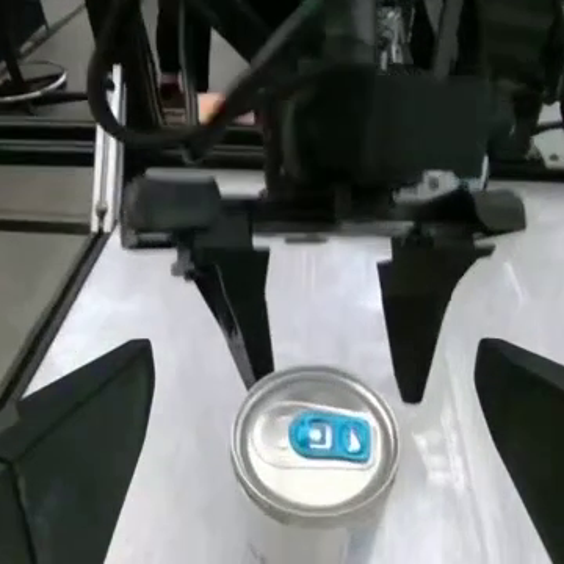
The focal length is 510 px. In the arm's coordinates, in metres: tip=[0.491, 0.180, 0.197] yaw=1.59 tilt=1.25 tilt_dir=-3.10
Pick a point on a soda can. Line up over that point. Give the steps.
Soda can: pixel (315, 455)
Going straight down, the gripper lands at: (322, 504)
Offset right in the picture ≈ -0.001 m
Offset up in the picture ≈ 0.013 m
Picture right, in the arm's axes = (cos(yaw), sin(yaw)) = (cos(1.59), sin(1.59)) = (-0.019, 1.000)
Picture up, in the arm's axes = (-sin(yaw), cos(yaw)) = (-1.000, -0.019)
Move = offset right × picture right + offset up × picture up = -0.001 × (-0.019, 1.000) + 0.013 × (-1.000, -0.019) = (-0.013, -0.001) m
New position = tip + move = (0.491, 0.180) + (-0.013, -0.001) = (0.478, 0.179) m
Distance to move = √((-0.013)² + (-0.001)²) = 0.013 m
Lined up before moving (within 0.02 m)? 0.013 < 0.02, so yes
